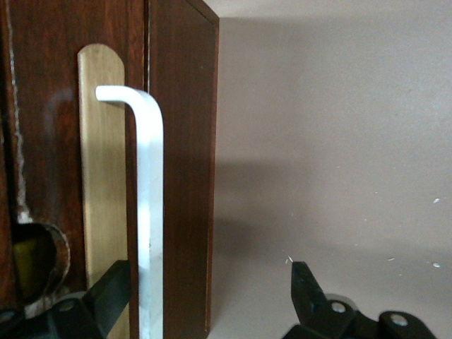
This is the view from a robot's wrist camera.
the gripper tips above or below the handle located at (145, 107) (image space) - Below.
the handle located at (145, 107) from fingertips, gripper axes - Left 0.03m, up 0.10m, back 0.03m.
